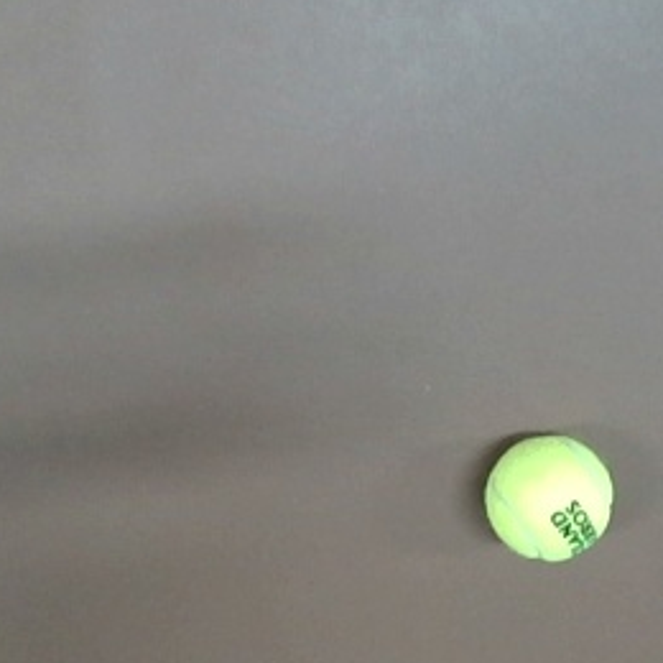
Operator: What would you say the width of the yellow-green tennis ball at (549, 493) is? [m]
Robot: 0.066 m
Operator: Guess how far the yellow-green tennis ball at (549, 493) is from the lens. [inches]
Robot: 20.5 in
